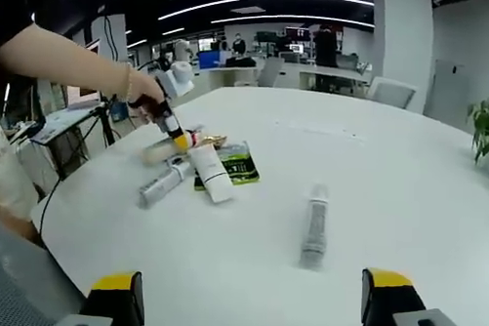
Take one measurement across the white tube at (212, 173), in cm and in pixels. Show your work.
Actual span ≈ 4.1 cm
Edge pixels: (201, 179), (223, 168)
Apparent span = √((223 − 201)² + (179 − 168)²) = 25 px
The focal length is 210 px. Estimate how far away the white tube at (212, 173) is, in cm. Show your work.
Depth = focal length × actual span / apparent span = 210 × 4.1 / 25 = 34.4 cm
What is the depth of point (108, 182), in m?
0.392
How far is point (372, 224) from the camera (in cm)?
26.9
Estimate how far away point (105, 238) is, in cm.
26.1
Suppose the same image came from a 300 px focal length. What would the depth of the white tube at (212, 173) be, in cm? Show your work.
Depth = focal length × actual span / apparent span = 300 × 4.1 / 25 = 49.2 cm
